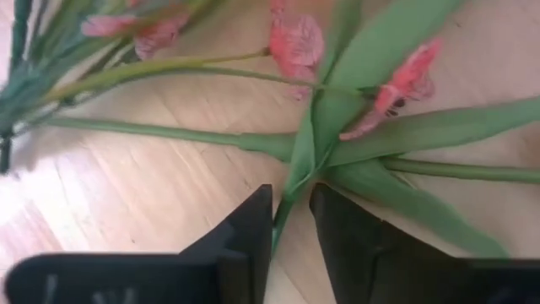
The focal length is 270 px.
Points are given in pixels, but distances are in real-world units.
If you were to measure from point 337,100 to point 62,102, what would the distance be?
0.099m

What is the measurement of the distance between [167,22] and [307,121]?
0.186 feet

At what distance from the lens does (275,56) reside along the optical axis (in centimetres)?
8.8

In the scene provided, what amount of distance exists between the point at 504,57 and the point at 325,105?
51mm

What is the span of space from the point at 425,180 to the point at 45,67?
136 millimetres

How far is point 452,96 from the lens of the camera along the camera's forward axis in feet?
0.257

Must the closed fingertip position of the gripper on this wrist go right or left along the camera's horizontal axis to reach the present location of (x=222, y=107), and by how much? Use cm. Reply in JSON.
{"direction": "left", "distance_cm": 2.6}

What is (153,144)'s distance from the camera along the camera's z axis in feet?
0.314

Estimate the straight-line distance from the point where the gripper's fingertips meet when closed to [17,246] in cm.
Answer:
11.7

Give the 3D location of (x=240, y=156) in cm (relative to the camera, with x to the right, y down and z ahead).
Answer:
(-1.0, 0.2, 9.1)

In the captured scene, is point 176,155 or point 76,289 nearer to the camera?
point 76,289

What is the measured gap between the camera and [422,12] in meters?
0.076

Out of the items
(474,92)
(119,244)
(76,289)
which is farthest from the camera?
(119,244)

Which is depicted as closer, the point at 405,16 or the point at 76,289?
the point at 76,289

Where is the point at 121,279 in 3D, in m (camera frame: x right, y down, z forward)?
(-0.018, 0.016, 0.034)

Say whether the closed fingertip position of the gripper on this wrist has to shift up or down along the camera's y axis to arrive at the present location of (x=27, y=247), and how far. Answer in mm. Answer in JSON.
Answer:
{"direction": "down", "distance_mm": 22}

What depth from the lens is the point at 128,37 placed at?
0.093 meters

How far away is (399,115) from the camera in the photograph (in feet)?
0.270

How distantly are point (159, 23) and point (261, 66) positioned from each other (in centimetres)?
3.7

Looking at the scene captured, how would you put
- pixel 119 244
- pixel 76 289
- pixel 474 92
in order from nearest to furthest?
pixel 76 289, pixel 474 92, pixel 119 244

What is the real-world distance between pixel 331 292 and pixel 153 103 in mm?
87

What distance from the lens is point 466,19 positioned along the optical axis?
3.03 inches

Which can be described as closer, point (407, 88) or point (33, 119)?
point (407, 88)

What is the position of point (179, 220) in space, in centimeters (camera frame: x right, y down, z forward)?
(-3.1, 2.5, 9.5)

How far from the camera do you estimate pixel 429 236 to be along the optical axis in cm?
8.2

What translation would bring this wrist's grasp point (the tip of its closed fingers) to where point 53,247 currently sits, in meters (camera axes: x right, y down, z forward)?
(-0.097, 0.020, 0.000)

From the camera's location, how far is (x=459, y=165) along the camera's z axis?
7.9 cm
